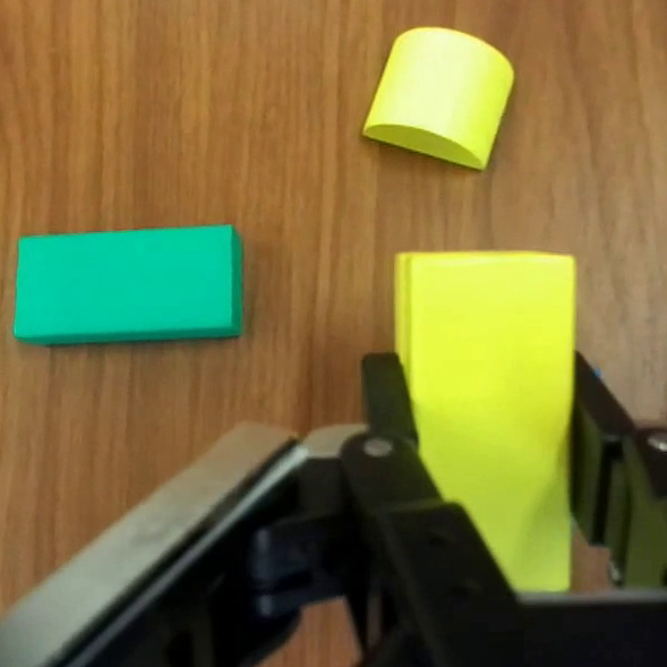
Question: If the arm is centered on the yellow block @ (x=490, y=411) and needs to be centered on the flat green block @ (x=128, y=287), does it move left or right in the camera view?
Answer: Left

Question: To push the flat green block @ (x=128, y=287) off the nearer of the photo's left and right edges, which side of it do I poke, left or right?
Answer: Right

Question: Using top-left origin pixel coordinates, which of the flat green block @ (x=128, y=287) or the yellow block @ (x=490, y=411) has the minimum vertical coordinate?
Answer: The flat green block

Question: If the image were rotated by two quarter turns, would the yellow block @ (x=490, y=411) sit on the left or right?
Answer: Left

